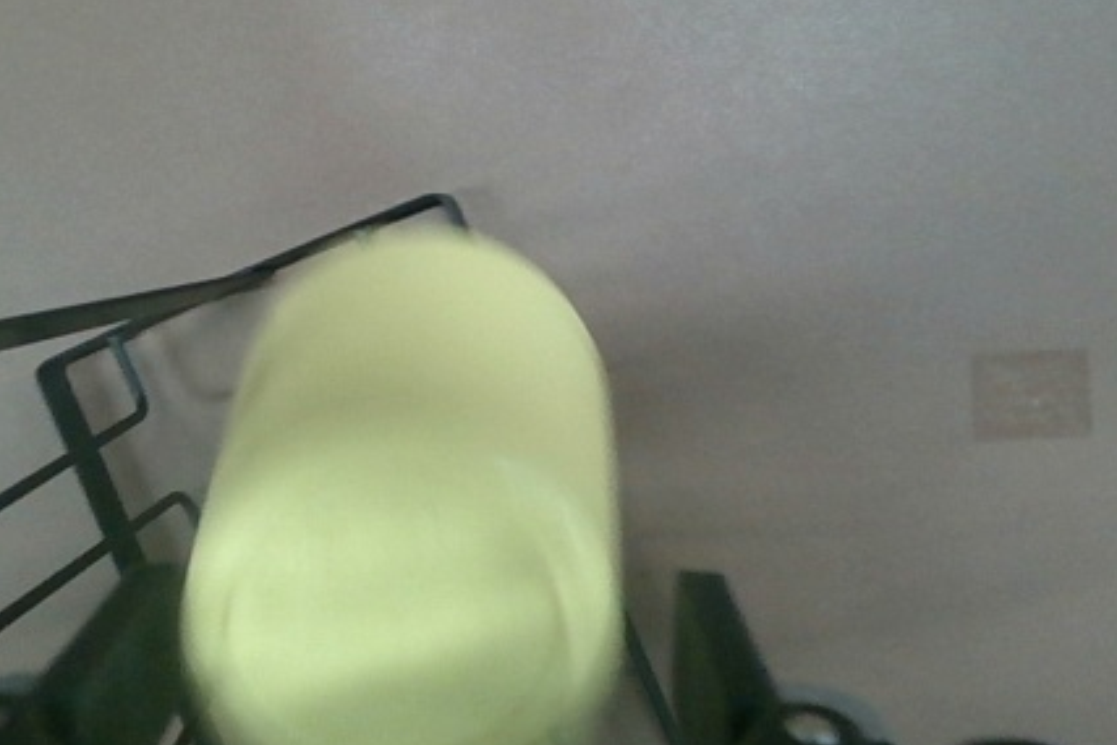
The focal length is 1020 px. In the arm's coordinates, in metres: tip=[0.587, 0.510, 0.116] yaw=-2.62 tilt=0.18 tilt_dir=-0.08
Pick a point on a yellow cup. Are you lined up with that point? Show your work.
Yellow cup: pixel (404, 615)
Where the gripper would land: (434, 607)
Offset right in the image ≈ 0.004 m
Offset up in the image ≈ 0.013 m
Image right, in the arm's axes = (cos(yaw), sin(yaw)) = (cos(-2.62), sin(-2.62)) = (-0.867, -0.498)
Image up, in the arm's axes = (-sin(yaw), cos(yaw)) = (0.498, -0.867)
Move = offset right × image right + offset up × image up = 0.004 × (-0.867, -0.498) + 0.013 × (0.498, -0.867) = (0.003, -0.013) m
Target = tip + move = (0.587, 0.510) + (0.003, -0.013) = (0.590, 0.497) m
Length of the move = √(0.003² + (-0.013)²) = 0.013 m
Lined up (within 0.02 m)? 0.013 < 0.02, so yes
